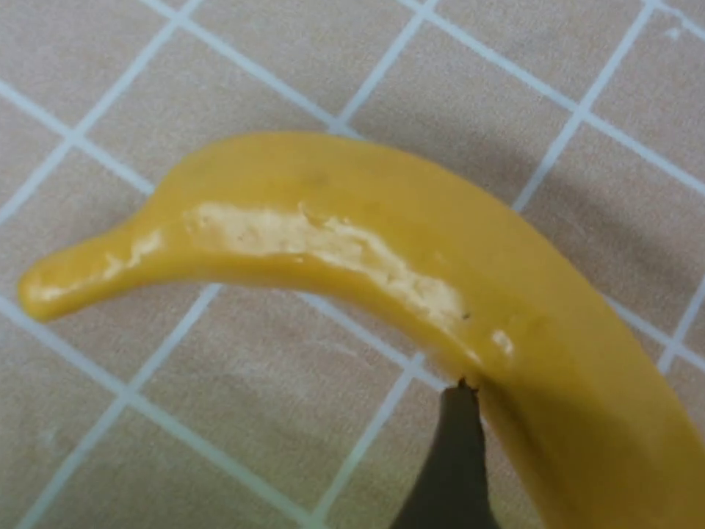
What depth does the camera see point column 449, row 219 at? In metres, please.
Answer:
Looks like 0.118 metres.
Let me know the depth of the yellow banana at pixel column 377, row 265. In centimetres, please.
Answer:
11.8 centimetres.
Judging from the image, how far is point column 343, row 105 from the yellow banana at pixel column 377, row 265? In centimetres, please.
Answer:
Straight line: 7.7 centimetres.
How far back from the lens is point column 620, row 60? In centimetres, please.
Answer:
18.9 centimetres, roughly.
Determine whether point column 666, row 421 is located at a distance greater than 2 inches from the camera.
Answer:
Yes.
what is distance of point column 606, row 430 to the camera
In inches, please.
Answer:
It's roughly 4.2 inches from the lens.
